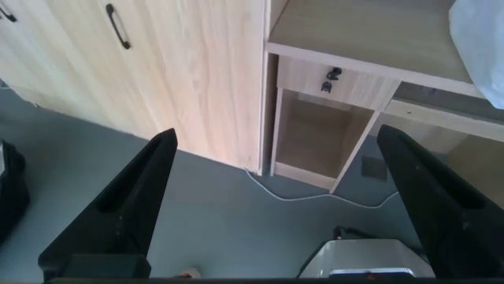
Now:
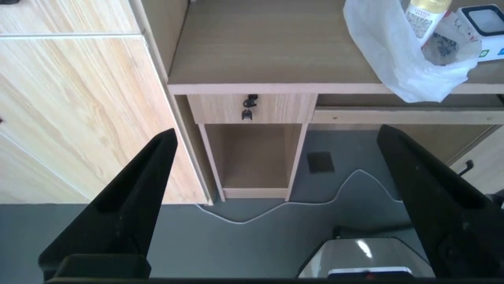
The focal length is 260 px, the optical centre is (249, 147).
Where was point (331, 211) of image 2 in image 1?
[373, 216]
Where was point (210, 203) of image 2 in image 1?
[259, 174]
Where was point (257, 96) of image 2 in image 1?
[341, 71]
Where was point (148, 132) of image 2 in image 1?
[234, 86]
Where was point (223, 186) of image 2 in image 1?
[276, 160]
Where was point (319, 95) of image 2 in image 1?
[401, 84]
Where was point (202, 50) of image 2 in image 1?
[303, 21]
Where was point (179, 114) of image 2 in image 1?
[265, 73]
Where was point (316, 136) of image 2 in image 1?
[377, 143]
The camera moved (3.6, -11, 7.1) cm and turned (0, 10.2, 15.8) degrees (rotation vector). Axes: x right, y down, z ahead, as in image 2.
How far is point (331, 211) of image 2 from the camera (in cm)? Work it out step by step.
In image 1: (373, 216)
Lens distortion: small
With the camera's turn undone = (373, 216) rotated by (0, -10.2, -15.8) degrees = (333, 183)
Parallax in y = 183 - 211 = -28 px
Pixels from centre = 183 - 147 = 36 px
Depth = (focal length × move down - pixels from centre × move ahead) / parallax = (260 × (-11) - 36 × 7.1) / (-28) = (-2860 - 255.6) / (-28) = -3115.6 / (-28) = 111.3 cm
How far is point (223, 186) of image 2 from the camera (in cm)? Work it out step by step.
In image 1: (276, 160)
Lens distortion: small
With the camera's turn undone = (276, 160) rotated by (0, -10.2, -15.8) degrees = (233, 158)
Parallax in y = 158 - 186 = -28 px
Pixels from centre = 158 - 147 = 11 px
Depth = (focal length × move down - pixels from centre × move ahead) / parallax = (260 × (-11) - 11 × 7.1) / (-28) = (-2860 - 78.1) / (-28) = -2938.1 / (-28) = 104.9 cm
